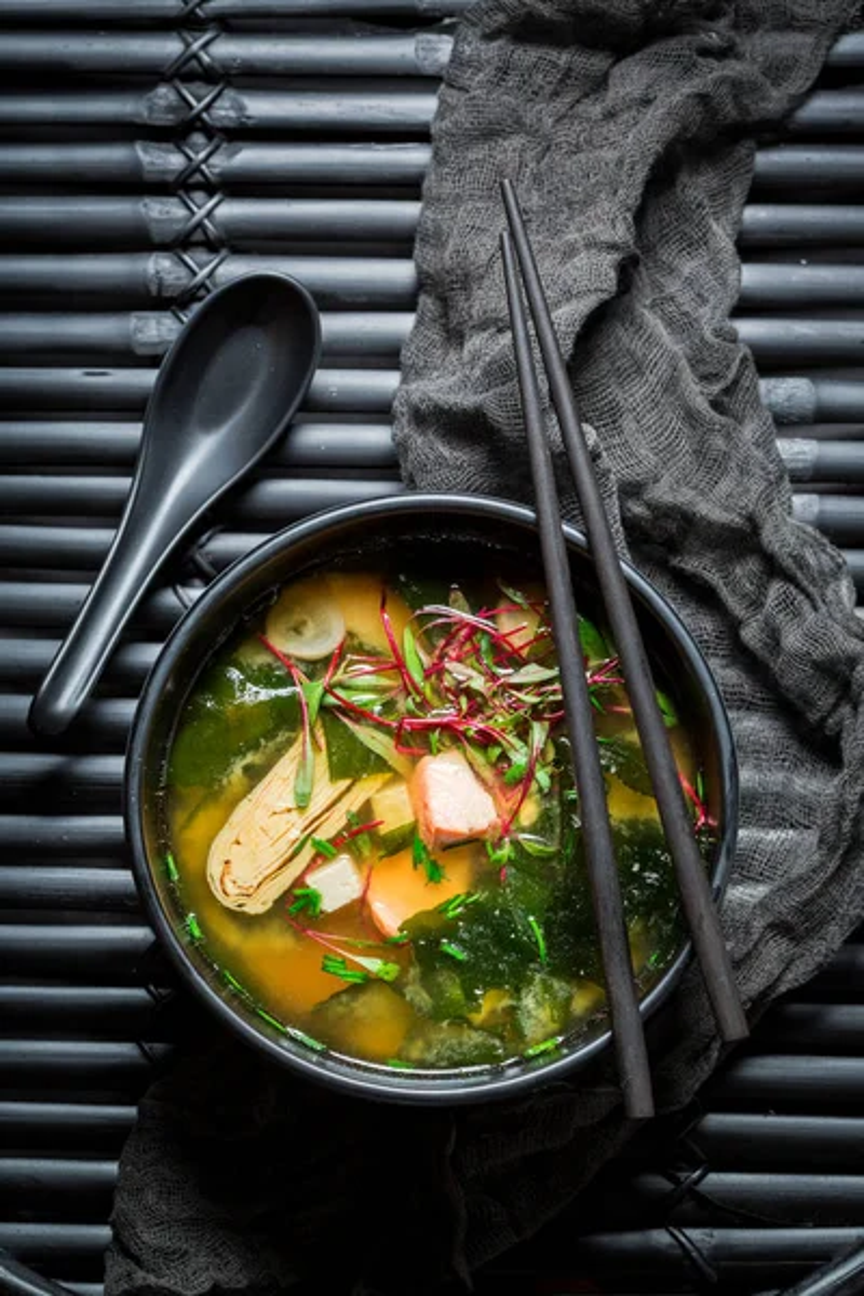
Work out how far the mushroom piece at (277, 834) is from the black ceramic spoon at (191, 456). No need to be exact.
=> 4 inches
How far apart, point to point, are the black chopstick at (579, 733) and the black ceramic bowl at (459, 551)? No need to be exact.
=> 3 inches
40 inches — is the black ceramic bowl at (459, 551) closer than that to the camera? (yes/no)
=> yes
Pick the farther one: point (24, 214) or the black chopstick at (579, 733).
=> point (24, 214)
